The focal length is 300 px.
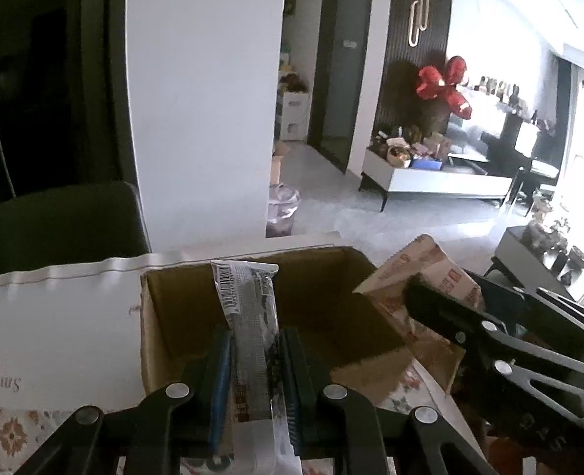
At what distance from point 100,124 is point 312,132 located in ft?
8.672

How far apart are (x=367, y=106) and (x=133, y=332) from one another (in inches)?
95.93

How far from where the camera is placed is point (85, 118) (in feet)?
3.409

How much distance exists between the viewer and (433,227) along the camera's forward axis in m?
2.258

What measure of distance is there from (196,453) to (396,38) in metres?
2.536

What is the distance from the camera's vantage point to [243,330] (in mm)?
116

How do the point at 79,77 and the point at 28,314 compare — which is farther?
the point at 79,77

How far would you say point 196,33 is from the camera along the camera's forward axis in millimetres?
884

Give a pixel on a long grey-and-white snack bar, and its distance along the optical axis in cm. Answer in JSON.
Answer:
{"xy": [254, 347], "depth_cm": 11.3}

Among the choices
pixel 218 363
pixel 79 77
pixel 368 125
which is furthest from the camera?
pixel 368 125

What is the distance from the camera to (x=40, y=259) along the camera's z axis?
448 mm

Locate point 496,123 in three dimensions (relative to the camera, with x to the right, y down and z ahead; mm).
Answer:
(2321, -1298, 2607)

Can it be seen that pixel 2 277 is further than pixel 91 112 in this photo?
No

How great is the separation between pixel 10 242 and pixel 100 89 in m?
0.850

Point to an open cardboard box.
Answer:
[157, 318]

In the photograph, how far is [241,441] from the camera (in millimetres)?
97

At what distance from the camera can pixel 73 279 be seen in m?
0.417

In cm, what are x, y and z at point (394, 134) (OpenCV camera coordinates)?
(84.0, -83.2, 223.5)

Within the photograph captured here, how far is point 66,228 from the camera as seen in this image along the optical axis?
46.4 cm
